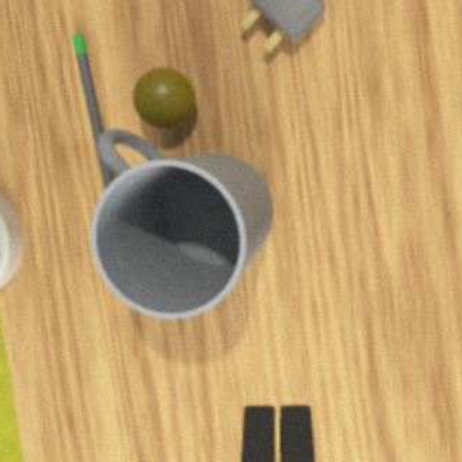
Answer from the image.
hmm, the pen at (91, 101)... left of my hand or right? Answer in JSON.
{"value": "left"}
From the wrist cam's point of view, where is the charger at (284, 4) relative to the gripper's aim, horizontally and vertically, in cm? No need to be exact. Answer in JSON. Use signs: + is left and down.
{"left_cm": -1, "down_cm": -7}
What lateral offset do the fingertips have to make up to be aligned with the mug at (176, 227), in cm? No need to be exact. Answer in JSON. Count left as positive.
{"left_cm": 7}
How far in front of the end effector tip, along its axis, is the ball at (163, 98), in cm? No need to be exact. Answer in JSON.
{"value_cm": 22}
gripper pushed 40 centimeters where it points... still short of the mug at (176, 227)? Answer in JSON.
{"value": false}
